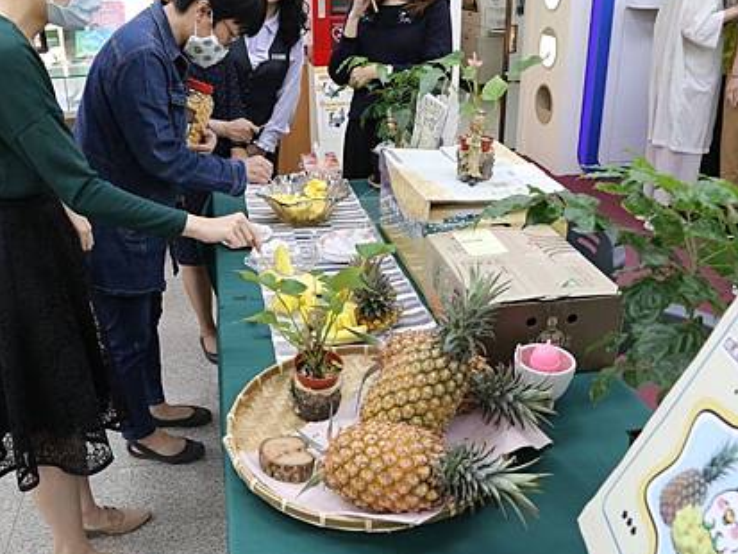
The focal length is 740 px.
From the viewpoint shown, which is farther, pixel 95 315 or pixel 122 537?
pixel 122 537

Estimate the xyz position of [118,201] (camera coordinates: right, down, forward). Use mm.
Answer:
(-491, -149, 1417)

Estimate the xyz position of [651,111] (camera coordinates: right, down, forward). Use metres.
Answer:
(1.68, -0.99, 4.59)

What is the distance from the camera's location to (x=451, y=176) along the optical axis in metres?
1.86

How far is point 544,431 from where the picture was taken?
125cm

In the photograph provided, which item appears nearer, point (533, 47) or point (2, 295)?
point (2, 295)

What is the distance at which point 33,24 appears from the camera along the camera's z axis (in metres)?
1.39

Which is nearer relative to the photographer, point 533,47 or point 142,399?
point 142,399

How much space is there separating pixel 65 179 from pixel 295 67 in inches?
68.5

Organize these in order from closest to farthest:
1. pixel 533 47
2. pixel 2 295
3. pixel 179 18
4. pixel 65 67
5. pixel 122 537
pixel 2 295, pixel 179 18, pixel 122 537, pixel 65 67, pixel 533 47

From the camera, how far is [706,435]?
0.69 meters

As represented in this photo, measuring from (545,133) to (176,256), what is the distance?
11.5 ft

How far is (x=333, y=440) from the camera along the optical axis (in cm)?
109

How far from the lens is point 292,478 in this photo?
1090 millimetres

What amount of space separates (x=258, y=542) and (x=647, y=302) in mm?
595

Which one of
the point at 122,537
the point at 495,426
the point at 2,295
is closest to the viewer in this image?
the point at 495,426

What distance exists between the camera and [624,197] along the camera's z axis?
98cm

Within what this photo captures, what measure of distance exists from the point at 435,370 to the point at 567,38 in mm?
4315

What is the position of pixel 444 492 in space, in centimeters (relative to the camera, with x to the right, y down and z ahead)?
(10, 29, 103)

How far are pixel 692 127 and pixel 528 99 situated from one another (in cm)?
145

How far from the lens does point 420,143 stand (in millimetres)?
2137

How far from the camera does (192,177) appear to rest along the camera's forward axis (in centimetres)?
179

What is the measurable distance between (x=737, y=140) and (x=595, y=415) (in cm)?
355
